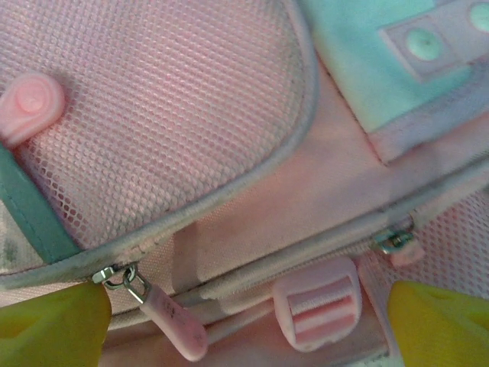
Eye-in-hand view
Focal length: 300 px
Operator: I need the approach-axis distance from the fingertips to the bag at (94,186). I need it in cm.
Robot: I'd say 0.8 centimetres.
Operator: What lateral offset separates the bag at (94,186) from the gripper's fingertips? I need it in cm.
Robot: Roughly 4.5 centimetres to the left for the bag at (94,186).
